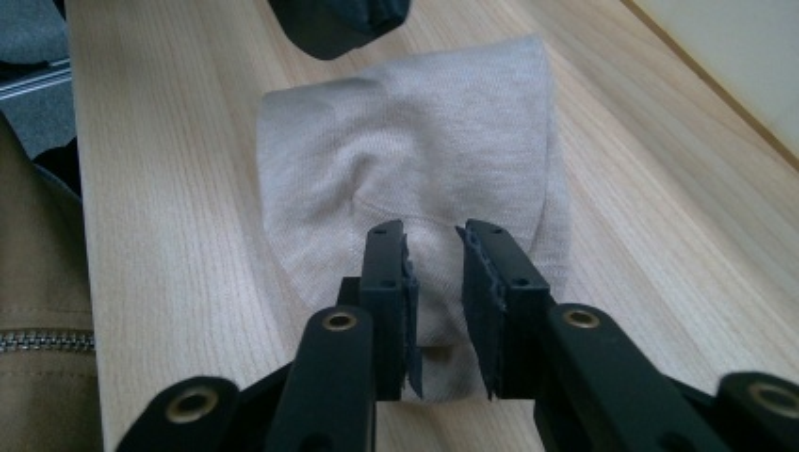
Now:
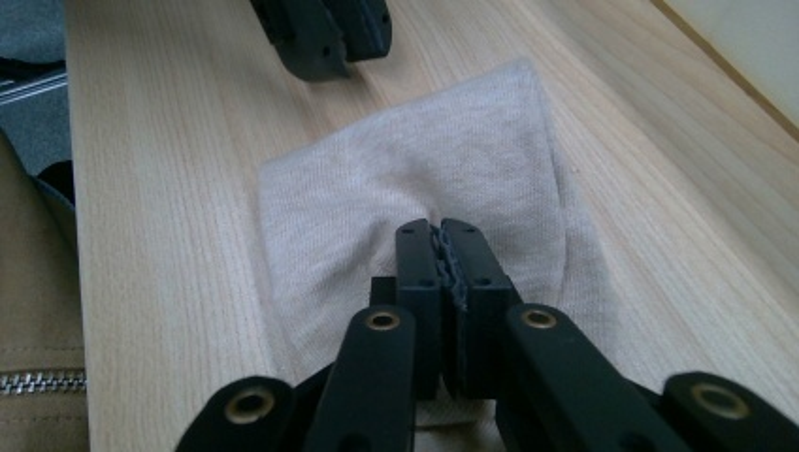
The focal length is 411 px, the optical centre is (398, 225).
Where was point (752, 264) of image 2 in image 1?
[703, 220]
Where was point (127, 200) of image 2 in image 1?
[130, 169]
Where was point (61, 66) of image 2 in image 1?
[45, 67]
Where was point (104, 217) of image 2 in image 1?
[108, 184]
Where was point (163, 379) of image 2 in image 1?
[167, 326]
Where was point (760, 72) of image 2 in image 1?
[709, 56]
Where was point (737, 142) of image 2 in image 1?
[691, 117]
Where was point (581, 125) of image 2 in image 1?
[553, 102]
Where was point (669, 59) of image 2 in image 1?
[632, 46]
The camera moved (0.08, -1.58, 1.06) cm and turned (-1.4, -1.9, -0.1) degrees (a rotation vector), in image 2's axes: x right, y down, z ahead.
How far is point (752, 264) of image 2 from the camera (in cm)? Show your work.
Match in image 1: (703, 220)
Lens distortion: small
Corrected for the turn = (703, 220) rotated by (1.4, 1.9, 0.1) degrees = (725, 210)
Disparity in y = 210 - 264 = -54 px
Pixels from centre = 210 - 225 = -15 px
Depth = (focal length * move down - pixels from centre * move ahead) / disparity = (411 * (-1.58) - (-15) * 1.06) / (-54) = (-649.38 - (-15.9)) / (-54) = -633.48 / (-54) = 11.7 cm
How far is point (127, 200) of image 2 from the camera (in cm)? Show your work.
Match in image 1: (130, 169)
Lens distortion: small
Corrected for the turn = (130, 169) rotated by (1.4, 1.9, 0.1) degrees = (148, 160)
Disparity in y = 160 - 200 = -40 px
Pixels from centre = 160 - 225 = -65 px
Depth = (focal length * move down - pixels from centre * move ahead) / disparity = (411 * (-1.58) - (-65) * 1.06) / (-40) = (-649.38 - (-68.9)) / (-40) = -580.48 / (-40) = 14.5 cm
